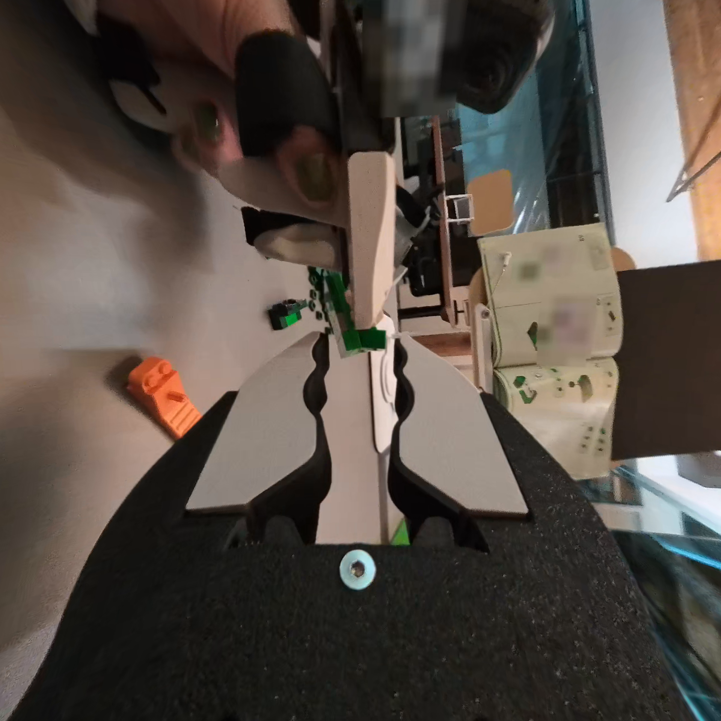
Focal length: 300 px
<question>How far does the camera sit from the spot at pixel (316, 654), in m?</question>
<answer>0.041 m</answer>
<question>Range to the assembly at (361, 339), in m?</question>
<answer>0.124 m</answer>
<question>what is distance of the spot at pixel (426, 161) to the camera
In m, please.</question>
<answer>1.829 m</answer>
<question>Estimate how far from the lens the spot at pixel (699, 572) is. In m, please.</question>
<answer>2.999 m</answer>
